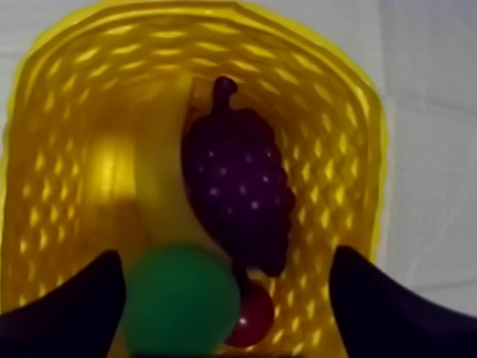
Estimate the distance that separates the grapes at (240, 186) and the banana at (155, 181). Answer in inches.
Approximately 2 in.
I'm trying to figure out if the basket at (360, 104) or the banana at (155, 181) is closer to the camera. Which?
The basket.
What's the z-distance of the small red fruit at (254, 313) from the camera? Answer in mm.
Maybe 226 mm.
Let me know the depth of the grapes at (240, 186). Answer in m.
That's 0.22 m.
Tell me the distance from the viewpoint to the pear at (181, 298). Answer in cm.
18 cm or so.
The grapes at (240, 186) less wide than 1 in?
no
